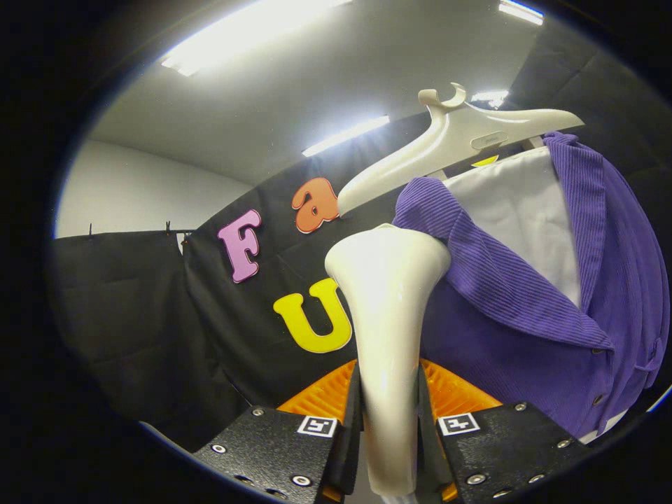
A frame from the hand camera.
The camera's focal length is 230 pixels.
distance from camera to the glossy white plastic garment steamer at x=388, y=315	0.120 m
the purple ribbed shirt at x=526, y=308 depth (from camera)	0.136 m
est. distance the spot at x=264, y=220 to the spot at x=448, y=264	0.953 m
far object the spot at x=448, y=264 vs the spot at x=318, y=416	the spot at x=448, y=264
the spot at x=253, y=392 depth estimate	0.857 m
the spot at x=299, y=126-the spot at x=264, y=220 closer to camera	the spot at x=264, y=220
distance from camera to the spot at x=496, y=365	0.152 m
